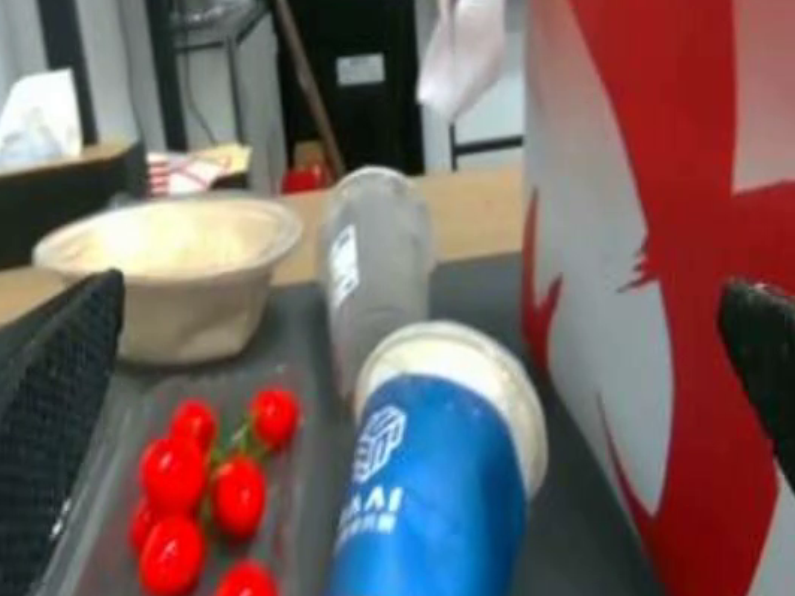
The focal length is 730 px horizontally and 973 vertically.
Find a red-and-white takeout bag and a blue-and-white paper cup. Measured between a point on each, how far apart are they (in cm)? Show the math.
Red-and-white takeout bag: at (773, 172), depth ≈ 20.4 cm
Blue-and-white paper cup: at (423, 531), depth ≈ 27.1 cm
Difference across the image ≈ 13.2 cm
Depth difference = 27.1 − 20.4 = 6.7 cm
Straight-line distance = √(difference across the image² + depth difference²) = √(13.2² + 6.7²) = 14.8 cm
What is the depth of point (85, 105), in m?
0.969
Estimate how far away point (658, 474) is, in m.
0.284
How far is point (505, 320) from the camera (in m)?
0.535
